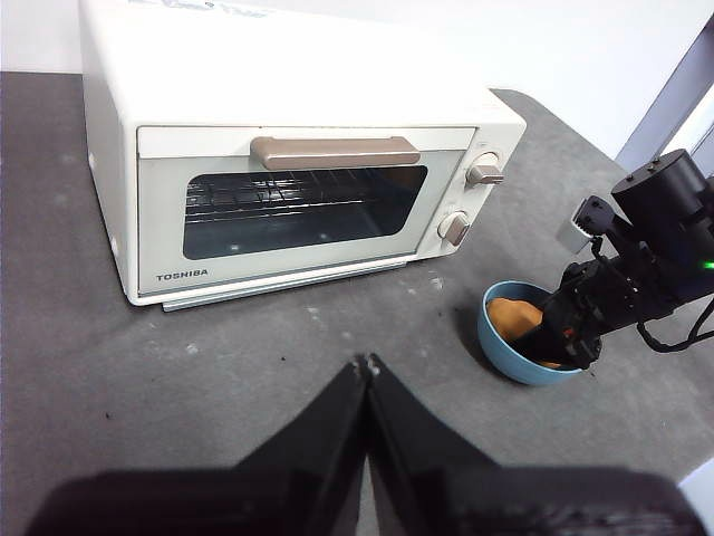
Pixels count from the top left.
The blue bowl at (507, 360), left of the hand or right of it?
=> right
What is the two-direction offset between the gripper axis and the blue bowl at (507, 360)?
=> right: 138 mm; down: 186 mm
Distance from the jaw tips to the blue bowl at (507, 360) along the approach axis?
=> 328 mm
